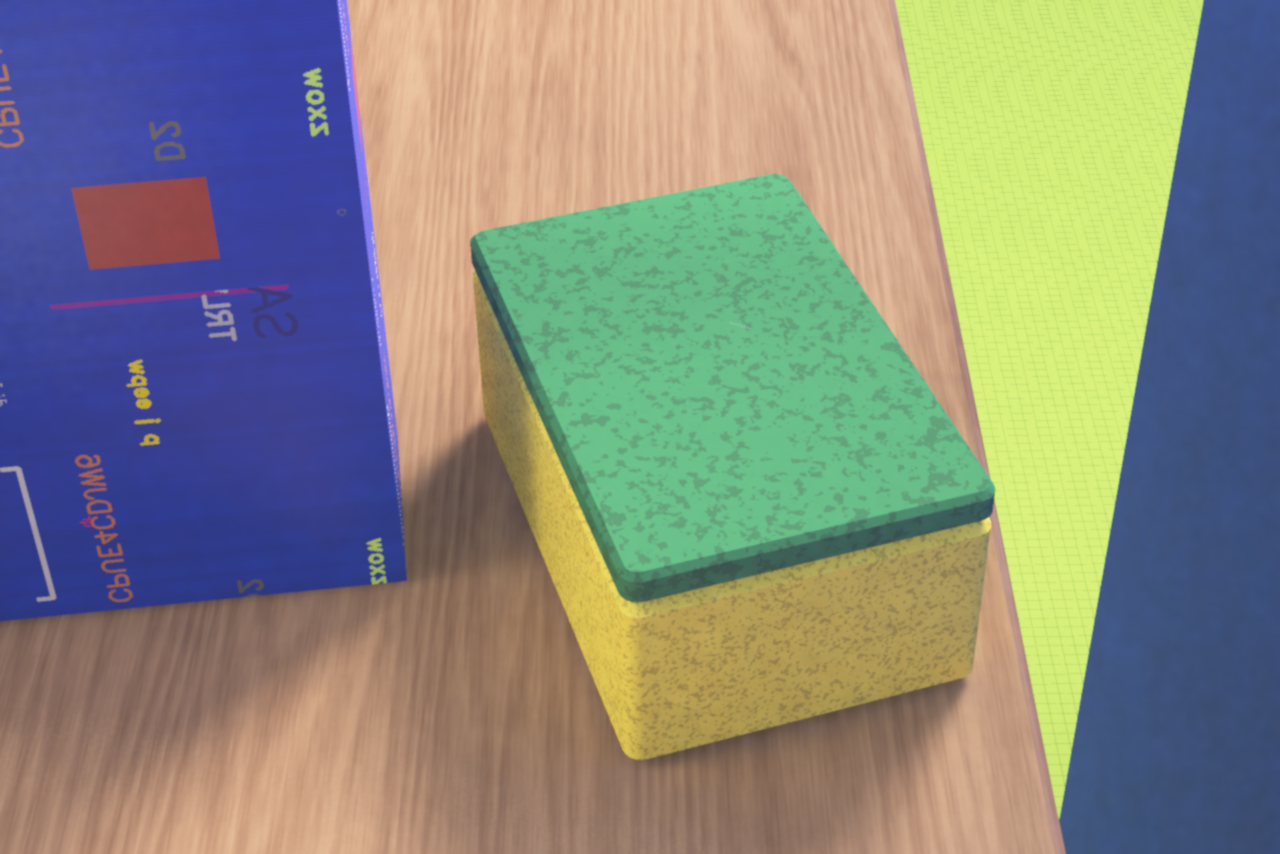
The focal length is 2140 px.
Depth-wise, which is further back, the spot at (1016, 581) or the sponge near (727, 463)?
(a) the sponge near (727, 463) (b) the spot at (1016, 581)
(b) the spot at (1016, 581)
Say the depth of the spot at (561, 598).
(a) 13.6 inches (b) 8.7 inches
(a) 13.6 inches
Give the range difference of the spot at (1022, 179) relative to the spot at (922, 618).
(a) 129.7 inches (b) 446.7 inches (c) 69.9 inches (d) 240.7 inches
(c) 69.9 inches
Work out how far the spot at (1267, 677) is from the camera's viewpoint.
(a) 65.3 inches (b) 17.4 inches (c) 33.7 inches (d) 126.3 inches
(c) 33.7 inches
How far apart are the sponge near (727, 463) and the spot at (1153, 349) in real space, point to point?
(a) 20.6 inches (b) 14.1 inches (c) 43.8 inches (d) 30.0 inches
(d) 30.0 inches
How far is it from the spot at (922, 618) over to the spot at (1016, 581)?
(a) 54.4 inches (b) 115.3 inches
(a) 54.4 inches
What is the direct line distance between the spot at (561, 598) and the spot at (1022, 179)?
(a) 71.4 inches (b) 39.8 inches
(a) 71.4 inches
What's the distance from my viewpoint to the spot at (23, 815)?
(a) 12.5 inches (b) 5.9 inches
(a) 12.5 inches
